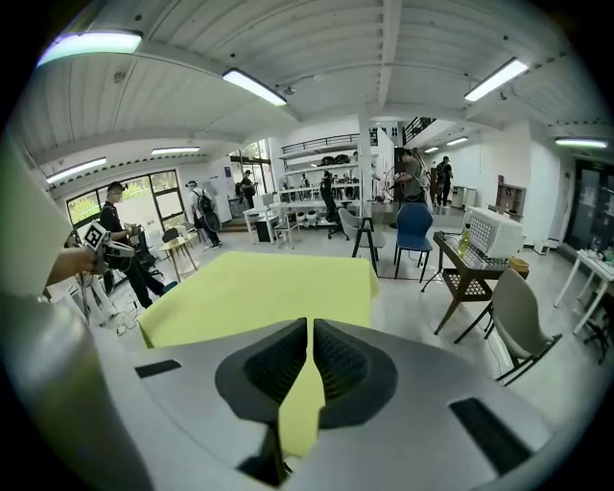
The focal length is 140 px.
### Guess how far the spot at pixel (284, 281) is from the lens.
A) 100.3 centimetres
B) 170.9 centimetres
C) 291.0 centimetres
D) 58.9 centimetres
D

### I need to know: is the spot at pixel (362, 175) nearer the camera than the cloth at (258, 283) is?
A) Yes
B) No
B

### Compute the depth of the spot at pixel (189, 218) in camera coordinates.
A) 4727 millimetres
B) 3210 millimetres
A

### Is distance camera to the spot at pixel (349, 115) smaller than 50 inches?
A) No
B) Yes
A

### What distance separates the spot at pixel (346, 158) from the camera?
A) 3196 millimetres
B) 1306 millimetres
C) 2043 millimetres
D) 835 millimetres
A

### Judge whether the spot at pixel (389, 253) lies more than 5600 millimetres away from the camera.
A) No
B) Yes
A

